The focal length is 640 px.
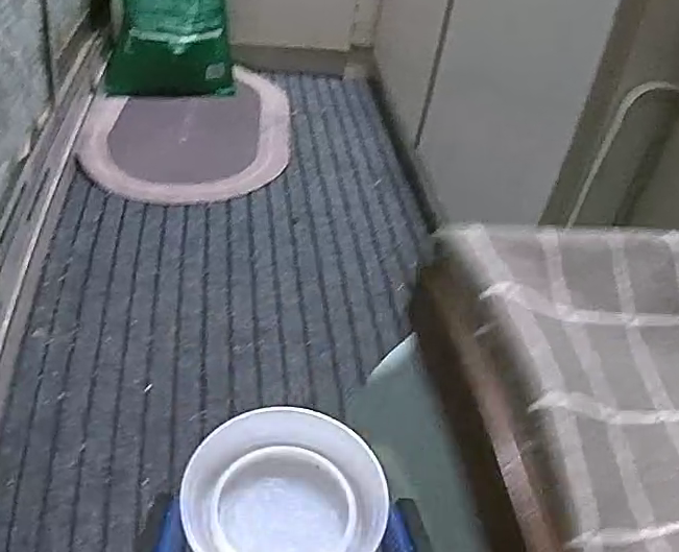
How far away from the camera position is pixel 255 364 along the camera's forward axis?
2.521ft

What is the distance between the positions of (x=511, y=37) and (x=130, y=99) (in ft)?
2.64

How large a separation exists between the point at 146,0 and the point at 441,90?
611 millimetres

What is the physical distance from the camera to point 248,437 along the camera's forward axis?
0.13m

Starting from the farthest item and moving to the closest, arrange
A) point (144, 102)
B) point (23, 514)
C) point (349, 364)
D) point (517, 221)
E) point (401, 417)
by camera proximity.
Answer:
point (144, 102) → point (349, 364) → point (517, 221) → point (23, 514) → point (401, 417)

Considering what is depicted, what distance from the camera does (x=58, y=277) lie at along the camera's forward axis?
0.83 metres

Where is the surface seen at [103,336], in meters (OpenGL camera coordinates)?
(-0.295, -0.072, -0.763)

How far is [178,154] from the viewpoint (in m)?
1.10

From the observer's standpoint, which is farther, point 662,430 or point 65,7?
point 65,7

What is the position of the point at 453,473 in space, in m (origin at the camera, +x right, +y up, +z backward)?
(0.039, -0.065, -0.205)

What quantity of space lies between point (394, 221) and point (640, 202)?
0.50 metres

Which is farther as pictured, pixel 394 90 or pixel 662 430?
pixel 394 90

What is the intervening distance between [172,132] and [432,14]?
518mm

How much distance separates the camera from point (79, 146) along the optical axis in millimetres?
1047

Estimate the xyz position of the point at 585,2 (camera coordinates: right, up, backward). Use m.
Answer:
(0.246, 0.275, -0.563)

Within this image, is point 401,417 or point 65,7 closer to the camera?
point 401,417

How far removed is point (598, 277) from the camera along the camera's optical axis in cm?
22.9

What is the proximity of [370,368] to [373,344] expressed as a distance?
0.04 metres

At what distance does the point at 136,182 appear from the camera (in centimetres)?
101.7

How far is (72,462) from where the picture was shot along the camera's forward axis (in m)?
0.62

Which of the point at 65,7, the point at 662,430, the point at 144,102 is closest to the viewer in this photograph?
the point at 662,430

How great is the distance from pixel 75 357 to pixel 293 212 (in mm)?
430

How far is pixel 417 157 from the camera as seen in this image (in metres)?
1.10
